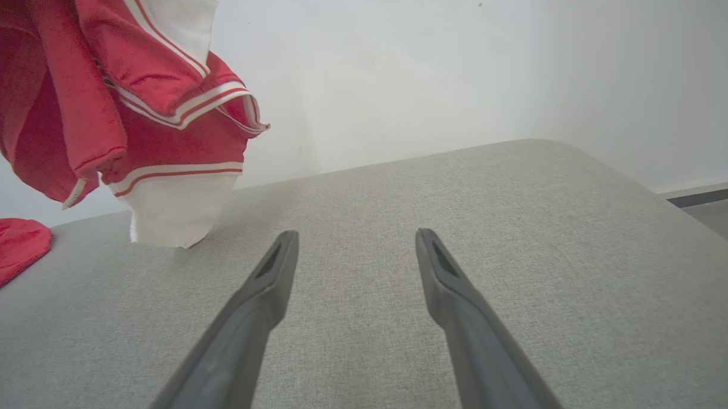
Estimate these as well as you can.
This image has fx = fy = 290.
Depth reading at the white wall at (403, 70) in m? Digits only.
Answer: 0.588
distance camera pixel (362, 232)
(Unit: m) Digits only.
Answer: 0.327
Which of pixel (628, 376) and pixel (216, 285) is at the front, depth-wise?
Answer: pixel (628, 376)
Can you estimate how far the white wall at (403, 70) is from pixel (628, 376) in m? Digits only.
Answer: 0.568
